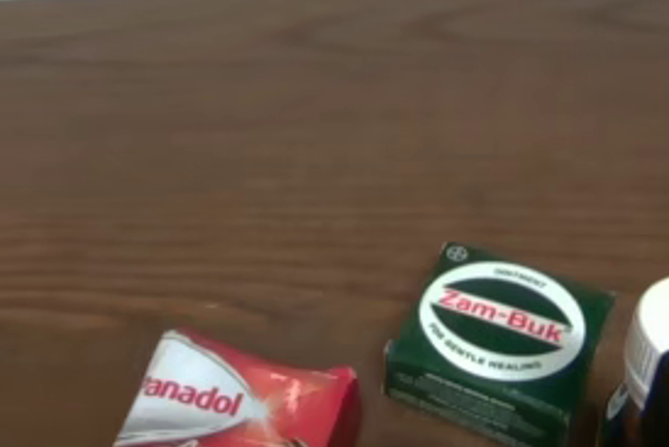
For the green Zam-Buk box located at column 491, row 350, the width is 6.0 centimetres.
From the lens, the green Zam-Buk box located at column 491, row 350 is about 26.7 centimetres away.
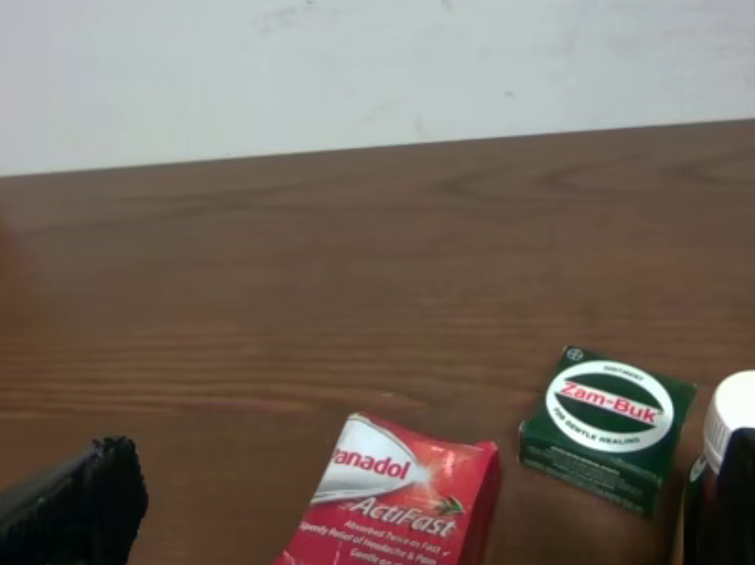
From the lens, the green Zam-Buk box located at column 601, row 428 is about 26.7 centimetres away.
